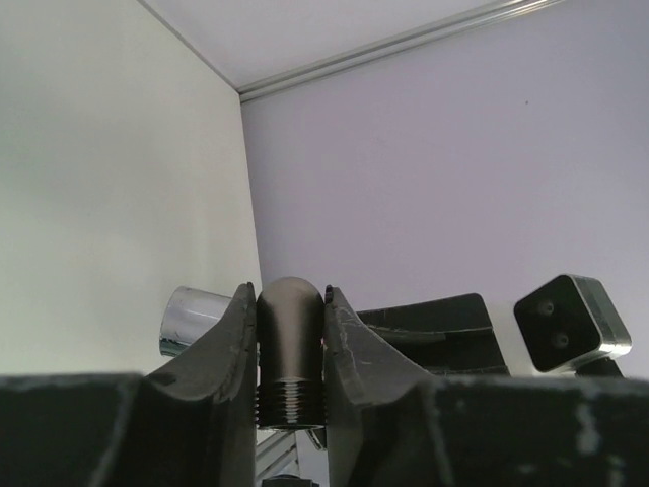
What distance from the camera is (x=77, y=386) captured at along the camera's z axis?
0.108 ft

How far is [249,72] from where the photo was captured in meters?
0.933

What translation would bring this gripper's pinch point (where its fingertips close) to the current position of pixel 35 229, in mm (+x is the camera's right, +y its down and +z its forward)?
(-269, -32, 255)

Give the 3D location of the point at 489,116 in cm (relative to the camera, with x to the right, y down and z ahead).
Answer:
(31.8, -24.6, 86.1)

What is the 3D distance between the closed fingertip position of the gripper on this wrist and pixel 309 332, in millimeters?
26

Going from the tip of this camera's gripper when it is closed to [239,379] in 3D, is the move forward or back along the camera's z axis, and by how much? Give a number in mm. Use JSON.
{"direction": "back", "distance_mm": 63}

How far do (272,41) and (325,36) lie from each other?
0.105 metres

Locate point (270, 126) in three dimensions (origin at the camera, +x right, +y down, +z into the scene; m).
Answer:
(-0.124, -0.266, 0.984)

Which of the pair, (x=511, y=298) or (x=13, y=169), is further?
(x=511, y=298)

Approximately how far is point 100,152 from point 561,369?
511 millimetres

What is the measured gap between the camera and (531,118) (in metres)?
0.840

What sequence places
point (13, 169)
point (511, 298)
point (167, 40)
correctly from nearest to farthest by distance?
point (13, 169) < point (167, 40) < point (511, 298)

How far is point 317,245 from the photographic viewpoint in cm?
91.8

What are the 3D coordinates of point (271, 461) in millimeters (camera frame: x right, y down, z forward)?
(-96, 390, 772)

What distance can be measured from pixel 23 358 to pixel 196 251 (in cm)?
32.2

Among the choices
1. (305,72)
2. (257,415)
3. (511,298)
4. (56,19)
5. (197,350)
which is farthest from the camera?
(305,72)

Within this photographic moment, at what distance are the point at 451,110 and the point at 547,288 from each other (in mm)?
723

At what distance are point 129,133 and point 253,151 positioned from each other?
434 mm

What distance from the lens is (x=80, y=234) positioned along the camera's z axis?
456 mm

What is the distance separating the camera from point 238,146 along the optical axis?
90.4 cm

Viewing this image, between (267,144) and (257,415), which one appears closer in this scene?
(257,415)

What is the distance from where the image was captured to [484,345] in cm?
22.6

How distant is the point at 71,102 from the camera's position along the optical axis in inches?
18.83

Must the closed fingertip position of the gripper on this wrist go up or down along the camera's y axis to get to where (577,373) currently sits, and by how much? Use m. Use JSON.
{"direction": "down", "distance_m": 0.046}

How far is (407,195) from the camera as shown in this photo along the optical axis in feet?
2.896

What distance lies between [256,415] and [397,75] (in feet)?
2.991

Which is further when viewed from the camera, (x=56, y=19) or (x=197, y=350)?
(x=56, y=19)
